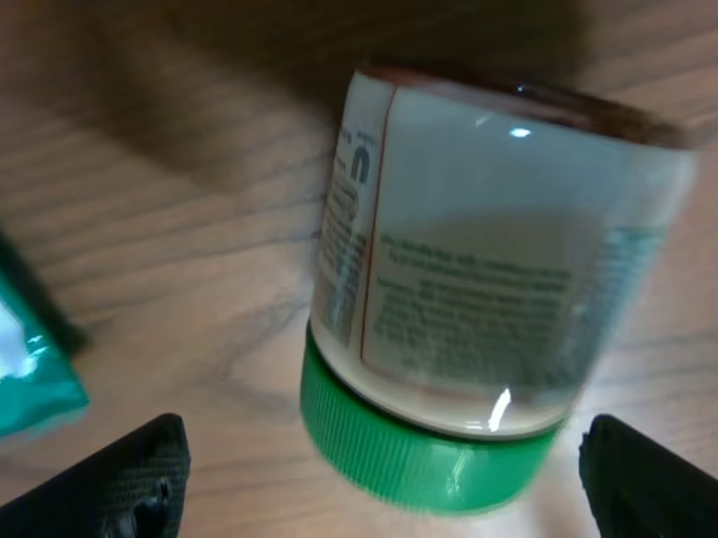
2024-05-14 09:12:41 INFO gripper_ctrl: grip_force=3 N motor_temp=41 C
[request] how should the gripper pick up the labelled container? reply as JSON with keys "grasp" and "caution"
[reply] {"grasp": "close the fingers on opposite sides of the body", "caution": "use moderate force so the smooth surface doesn't slip or crack"}
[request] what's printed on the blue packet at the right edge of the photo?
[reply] The shiny teal item is at the left edge, not the right, and no print can be made out on it.
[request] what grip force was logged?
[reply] The logged grip force was 3 N.
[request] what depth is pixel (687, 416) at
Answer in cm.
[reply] 16.8
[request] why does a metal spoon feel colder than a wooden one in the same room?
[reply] Metal conducts heat away from your hand faster than wood does, so it feels colder at the same temperature.
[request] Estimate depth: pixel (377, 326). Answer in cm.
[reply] 8.8
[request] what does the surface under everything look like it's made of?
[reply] Wood, or a wood-grain laminate
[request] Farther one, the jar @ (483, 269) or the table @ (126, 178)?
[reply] table
